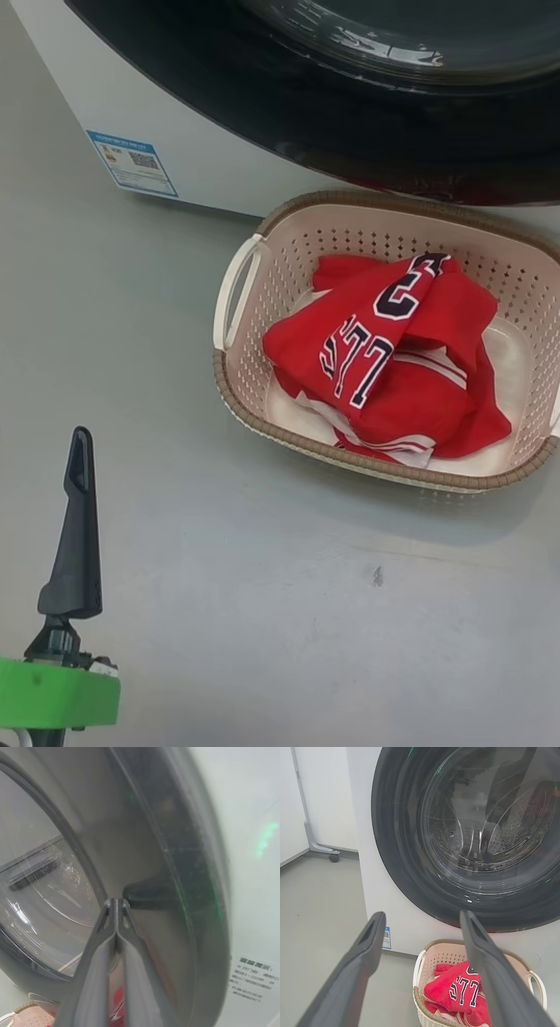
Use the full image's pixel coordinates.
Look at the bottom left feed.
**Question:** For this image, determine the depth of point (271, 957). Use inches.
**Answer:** It's 5.0 inches away.

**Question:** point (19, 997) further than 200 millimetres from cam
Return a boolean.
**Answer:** true

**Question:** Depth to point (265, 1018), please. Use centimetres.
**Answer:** The camera is 15.2 centimetres from point (265, 1018).

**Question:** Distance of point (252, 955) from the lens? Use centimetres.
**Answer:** Depth: 12.9 centimetres.

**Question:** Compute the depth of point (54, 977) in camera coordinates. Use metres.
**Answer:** Somewhere near 0.276 metres.

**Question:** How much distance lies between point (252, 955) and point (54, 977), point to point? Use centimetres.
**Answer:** ~26.5 centimetres

